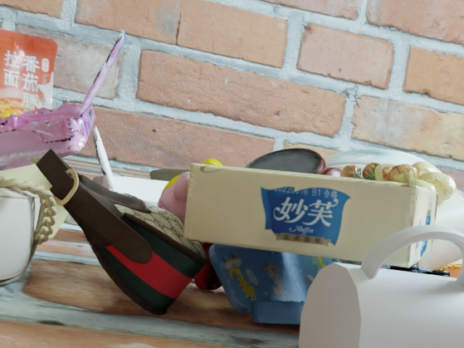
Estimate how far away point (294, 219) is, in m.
0.554
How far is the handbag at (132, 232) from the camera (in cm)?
55.4
